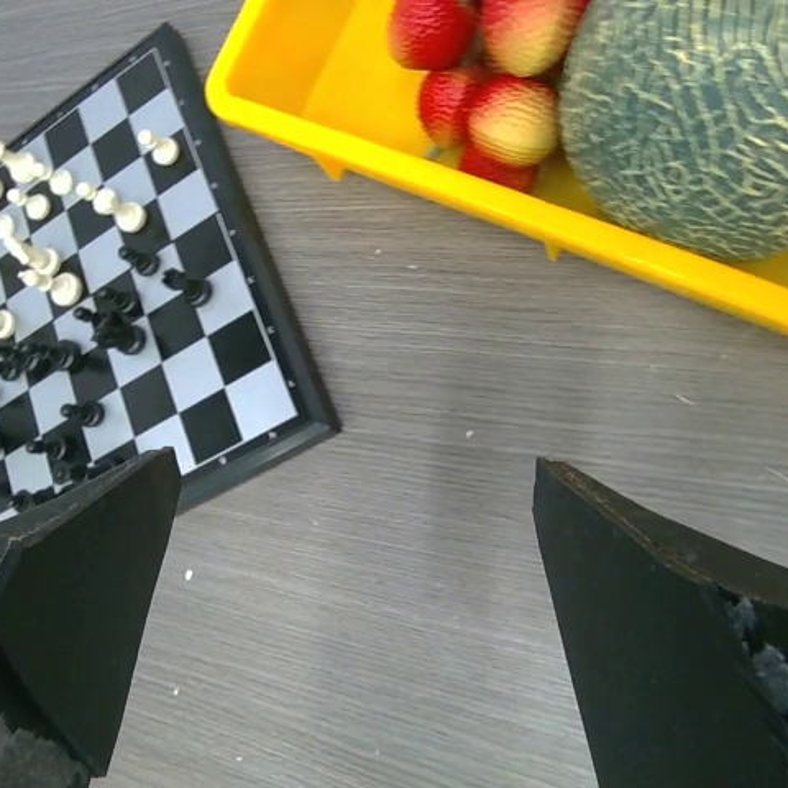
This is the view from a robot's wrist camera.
After mirroring the image top-to-bottom, on which side of the gripper, right or left, would the white pawn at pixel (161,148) sit? -> Left
Would the NumPy slice img[:, :img.shape[1] // 2] include the white pawn? -> Yes
Hit the board at pixel (220,386) sideways toward the farthest side edge of the frame. Which way is that, right or left? -> Right
Which side should I shove the board at pixel (220,386) from, right or left, so it slides out of the frame across the more distant side edge? -> Left
